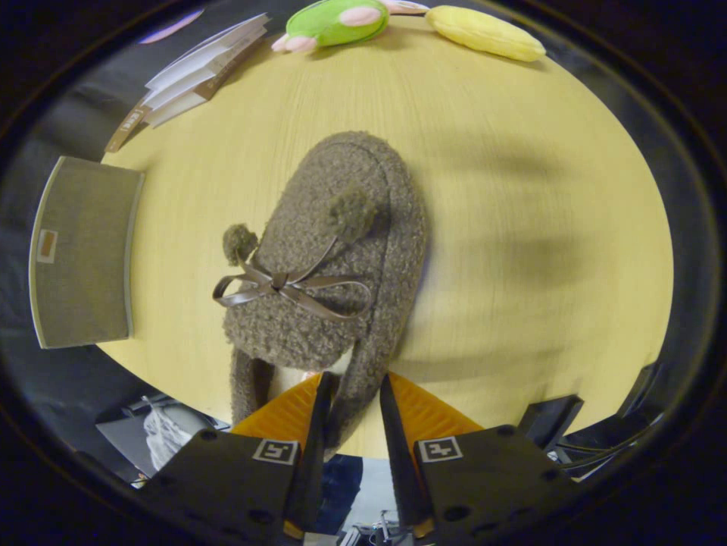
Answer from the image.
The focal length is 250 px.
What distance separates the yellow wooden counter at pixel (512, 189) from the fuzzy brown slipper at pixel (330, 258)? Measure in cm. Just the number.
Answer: 16
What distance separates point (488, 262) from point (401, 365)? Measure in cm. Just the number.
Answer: 10
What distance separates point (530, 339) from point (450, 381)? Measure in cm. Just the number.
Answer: 7
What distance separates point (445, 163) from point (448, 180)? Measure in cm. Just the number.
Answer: 2
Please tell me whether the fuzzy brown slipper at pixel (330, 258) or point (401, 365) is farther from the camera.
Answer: point (401, 365)
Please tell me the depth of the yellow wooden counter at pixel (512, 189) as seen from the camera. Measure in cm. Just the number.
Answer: 16
